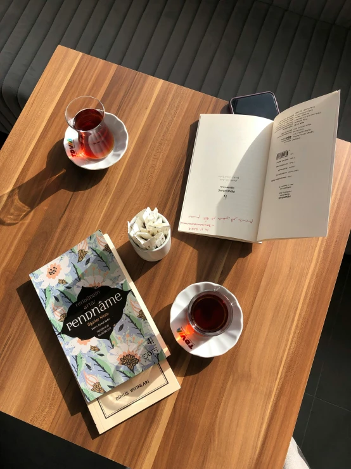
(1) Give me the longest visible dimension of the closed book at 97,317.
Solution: 20.2 cm
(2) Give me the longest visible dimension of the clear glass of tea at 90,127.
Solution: 9.7 cm
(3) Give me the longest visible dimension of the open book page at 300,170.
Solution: 19.8 cm
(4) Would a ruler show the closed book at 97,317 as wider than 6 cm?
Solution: yes
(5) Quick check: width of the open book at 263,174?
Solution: 26.8 cm
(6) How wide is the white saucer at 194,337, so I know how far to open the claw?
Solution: 10.2 cm
